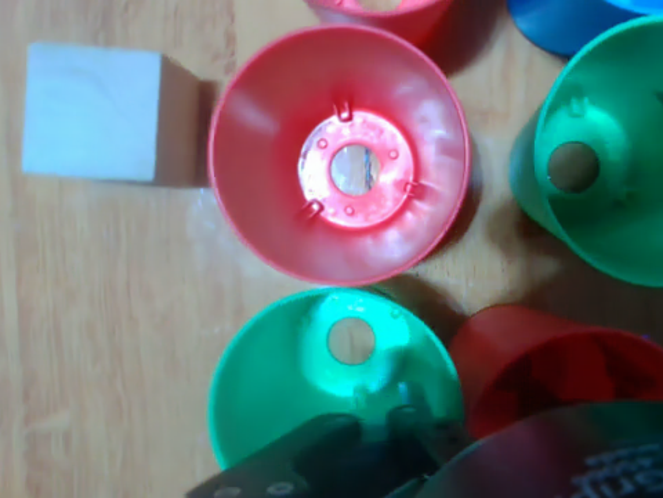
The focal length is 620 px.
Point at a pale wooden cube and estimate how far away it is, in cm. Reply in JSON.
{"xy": [113, 97], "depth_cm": 22.3}
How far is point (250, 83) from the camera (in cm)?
18.8
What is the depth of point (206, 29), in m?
0.272
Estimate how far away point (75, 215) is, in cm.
28.0
